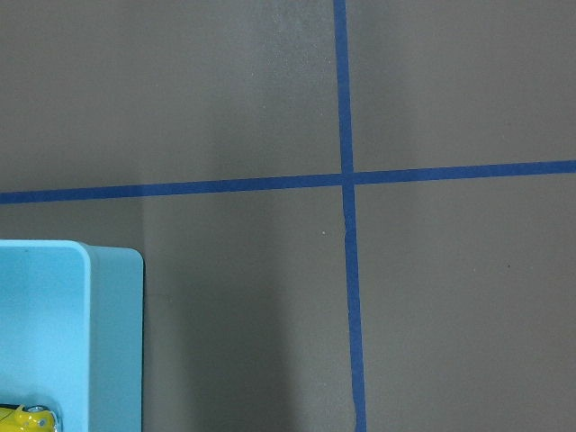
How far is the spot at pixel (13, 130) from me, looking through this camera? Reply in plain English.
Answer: Maybe 37.2cm.
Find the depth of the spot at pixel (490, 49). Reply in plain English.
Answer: 34.7cm from the camera.
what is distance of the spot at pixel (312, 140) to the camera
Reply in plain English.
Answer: 35.4cm.
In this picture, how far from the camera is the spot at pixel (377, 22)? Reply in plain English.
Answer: 35.3cm, roughly.
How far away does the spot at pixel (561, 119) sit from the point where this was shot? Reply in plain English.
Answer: Approximately 34.2cm.
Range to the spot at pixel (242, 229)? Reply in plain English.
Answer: Maybe 35.6cm.
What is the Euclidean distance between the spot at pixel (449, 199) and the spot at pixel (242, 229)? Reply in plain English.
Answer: Roughly 17.5cm in a straight line.
